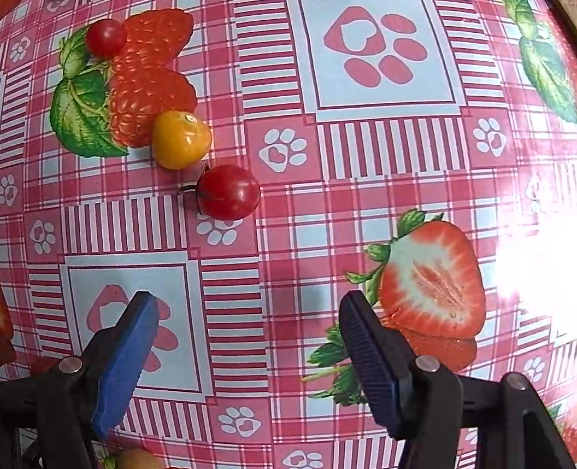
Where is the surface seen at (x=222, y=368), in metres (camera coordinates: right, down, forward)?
(-0.029, 0.061, 0.142)

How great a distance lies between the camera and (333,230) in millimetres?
139

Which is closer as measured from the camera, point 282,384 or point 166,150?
point 166,150

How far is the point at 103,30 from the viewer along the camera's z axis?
0.12 meters

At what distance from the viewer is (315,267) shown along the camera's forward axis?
5.47 inches

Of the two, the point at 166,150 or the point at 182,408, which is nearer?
the point at 166,150

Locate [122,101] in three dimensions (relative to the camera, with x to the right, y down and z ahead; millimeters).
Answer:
(-79, -64, 138)

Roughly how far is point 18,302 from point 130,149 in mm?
114

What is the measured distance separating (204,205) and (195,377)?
0.08 m

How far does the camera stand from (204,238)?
14.0 cm

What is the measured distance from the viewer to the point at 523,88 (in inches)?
5.20

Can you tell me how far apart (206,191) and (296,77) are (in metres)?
0.07

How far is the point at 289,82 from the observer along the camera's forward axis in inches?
5.35

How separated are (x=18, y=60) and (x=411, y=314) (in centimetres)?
26.3

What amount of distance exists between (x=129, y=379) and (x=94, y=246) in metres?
0.08

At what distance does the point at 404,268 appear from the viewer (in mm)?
138

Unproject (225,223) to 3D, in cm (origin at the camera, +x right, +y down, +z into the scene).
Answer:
(-2.6, -0.4, 13.9)

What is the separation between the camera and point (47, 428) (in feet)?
0.16

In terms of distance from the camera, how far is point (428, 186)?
136 millimetres

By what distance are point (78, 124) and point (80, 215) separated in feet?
0.15
